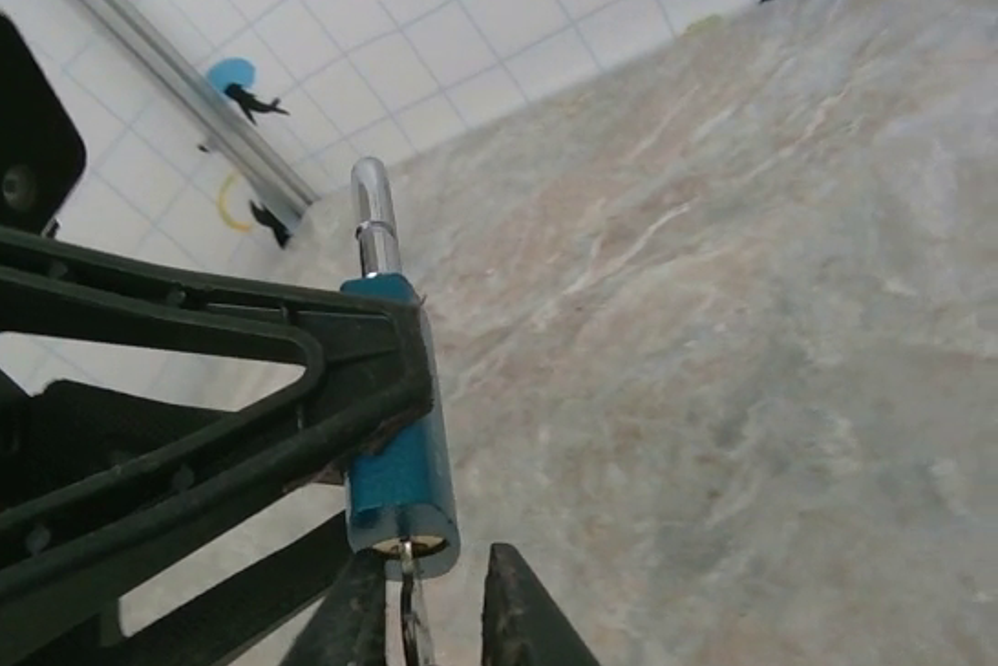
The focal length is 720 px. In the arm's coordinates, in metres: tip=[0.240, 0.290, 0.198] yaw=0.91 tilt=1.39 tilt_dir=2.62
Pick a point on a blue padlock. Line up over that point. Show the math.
Blue padlock: at (399, 489)
Where the gripper would land: (435, 586)
Gap right in the image ≈ 0.006 m (measured in the arm's xy plane; from this camera angle, the point appears left of the landing spot)
Gap up in the image ≈ 0.004 m
Image right, in the arm's axes = (cos(yaw), sin(yaw)) = (cos(0.91), sin(0.91)) = (0.614, 0.790)
Image up, in the arm's axes = (-sin(yaw), cos(yaw)) = (-0.790, 0.614)
Move = gap right · image right + gap up · image up = 0.006 · (0.614, 0.790) + 0.004 · (-0.790, 0.614) = (0.001, 0.007) m
Target = tip + move = (0.240, 0.290) + (0.001, 0.007) = (0.241, 0.297) m
Distance to move = √(0.001² + 0.007²) = 0.007 m
Lined up to begin with (within 0.02 m)? 0.007 < 0.02, so yes
